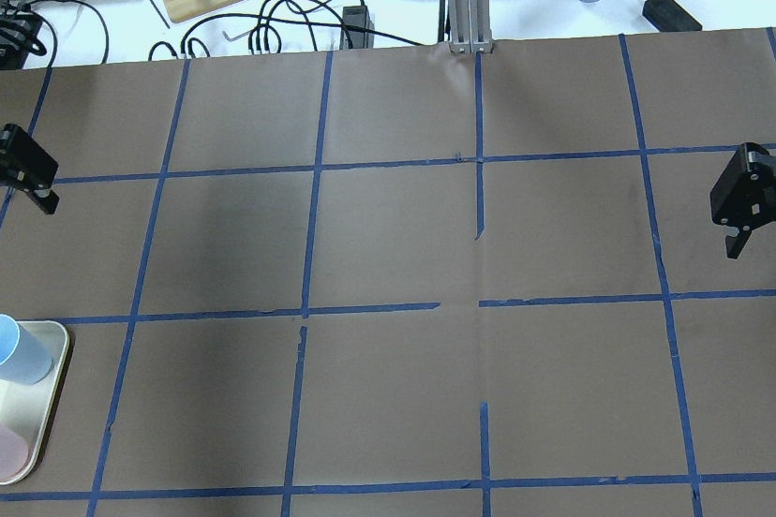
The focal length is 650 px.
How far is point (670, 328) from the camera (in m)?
0.857
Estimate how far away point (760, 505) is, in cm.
75.9
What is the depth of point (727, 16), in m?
1.173
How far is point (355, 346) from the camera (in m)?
0.870
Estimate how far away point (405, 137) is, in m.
1.004
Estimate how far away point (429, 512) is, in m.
0.776
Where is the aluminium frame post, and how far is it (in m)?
(469, 7), 0.985 m
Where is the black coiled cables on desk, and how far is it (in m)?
(346, 11), 1.216 m
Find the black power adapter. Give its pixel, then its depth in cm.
(661, 11), 116.2 cm
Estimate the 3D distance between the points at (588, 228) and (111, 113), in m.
0.788
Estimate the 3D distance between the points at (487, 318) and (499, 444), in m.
0.168
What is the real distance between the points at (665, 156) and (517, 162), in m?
0.217
